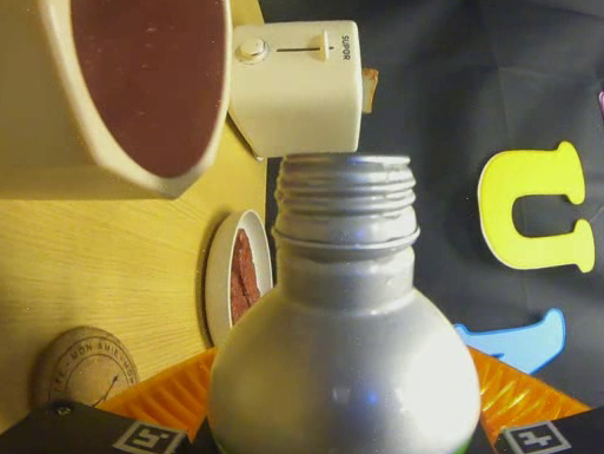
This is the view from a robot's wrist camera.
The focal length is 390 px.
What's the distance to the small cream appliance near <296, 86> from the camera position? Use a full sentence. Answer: From the viewpoint of this photo, the small cream appliance near <296, 86> is 14.2 inches away.
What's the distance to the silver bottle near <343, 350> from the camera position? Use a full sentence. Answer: From the viewpoint of this photo, the silver bottle near <343, 350> is 2.9 inches away.
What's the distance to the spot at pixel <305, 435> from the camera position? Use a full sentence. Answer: From the viewpoint of this photo, the spot at pixel <305, 435> is 2.7 inches away.
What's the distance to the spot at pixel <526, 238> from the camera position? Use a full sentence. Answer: From the viewpoint of this photo, the spot at pixel <526, 238> is 27.2 inches away.
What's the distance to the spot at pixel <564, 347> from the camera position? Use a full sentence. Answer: From the viewpoint of this photo, the spot at pixel <564, 347> is 25.4 inches away.
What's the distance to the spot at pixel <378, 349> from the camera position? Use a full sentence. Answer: From the viewpoint of this photo, the spot at pixel <378, 349> is 2.9 inches away.
